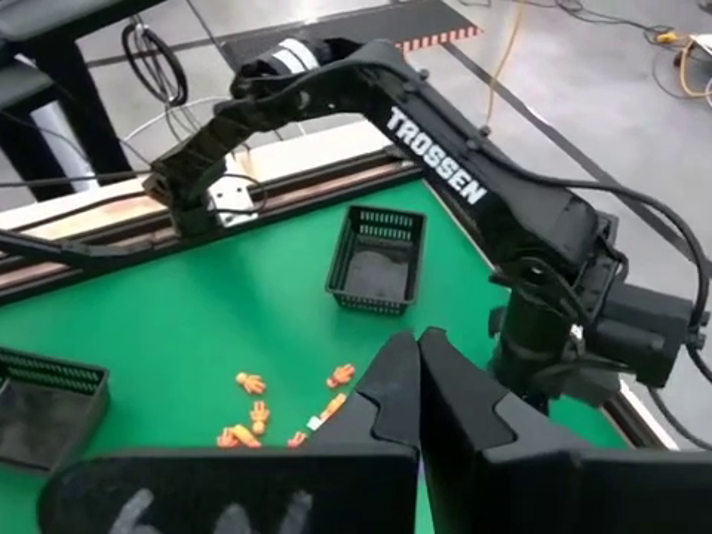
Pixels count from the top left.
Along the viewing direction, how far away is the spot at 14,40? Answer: 0.786 metres
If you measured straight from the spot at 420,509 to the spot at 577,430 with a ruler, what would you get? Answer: 0.204 metres
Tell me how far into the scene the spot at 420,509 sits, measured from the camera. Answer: 0.487 metres
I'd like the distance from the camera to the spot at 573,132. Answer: 2.356 metres
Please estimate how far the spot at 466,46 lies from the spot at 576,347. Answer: 2.895 metres
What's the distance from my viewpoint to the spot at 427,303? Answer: 0.652 metres
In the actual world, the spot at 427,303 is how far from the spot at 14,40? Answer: 0.774 metres
